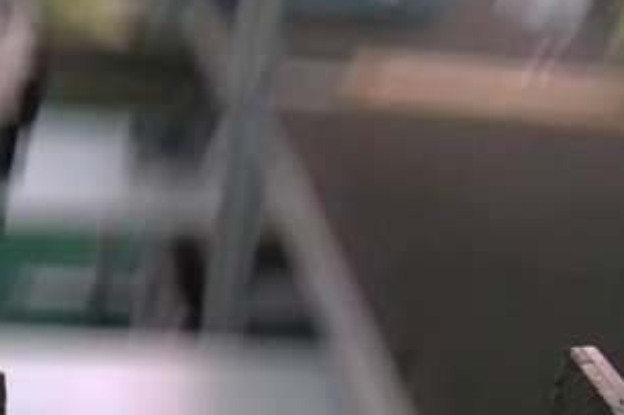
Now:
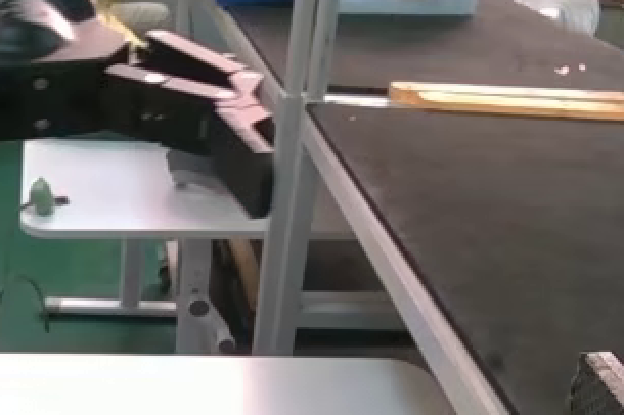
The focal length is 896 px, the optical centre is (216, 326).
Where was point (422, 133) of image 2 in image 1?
[379, 119]
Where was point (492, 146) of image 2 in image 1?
[442, 138]
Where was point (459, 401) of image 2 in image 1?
out of view
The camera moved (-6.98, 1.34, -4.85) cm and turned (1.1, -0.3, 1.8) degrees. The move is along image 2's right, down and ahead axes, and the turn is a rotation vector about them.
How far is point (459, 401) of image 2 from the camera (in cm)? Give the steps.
In image 1: out of view, so can't triangulate
Depth by eye ≈ 62.4 cm
